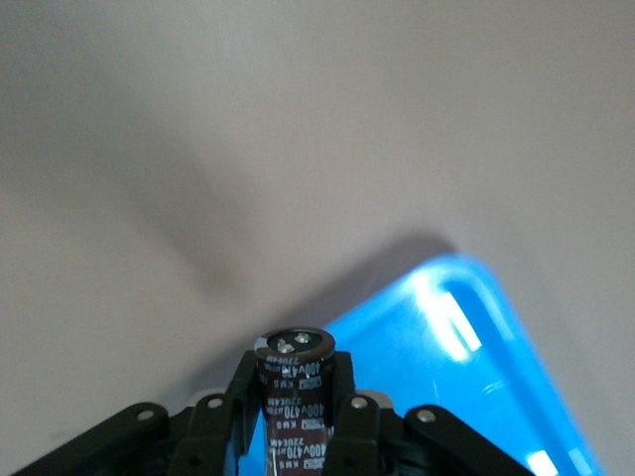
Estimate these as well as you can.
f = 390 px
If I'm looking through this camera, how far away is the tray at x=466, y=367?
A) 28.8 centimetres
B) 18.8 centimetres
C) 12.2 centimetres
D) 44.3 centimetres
A

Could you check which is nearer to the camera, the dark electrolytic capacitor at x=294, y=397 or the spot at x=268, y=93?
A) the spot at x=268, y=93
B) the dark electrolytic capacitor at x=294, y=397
B

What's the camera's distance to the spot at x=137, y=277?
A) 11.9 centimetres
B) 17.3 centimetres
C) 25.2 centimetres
C

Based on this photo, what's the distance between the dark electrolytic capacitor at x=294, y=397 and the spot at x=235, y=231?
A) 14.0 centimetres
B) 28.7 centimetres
A

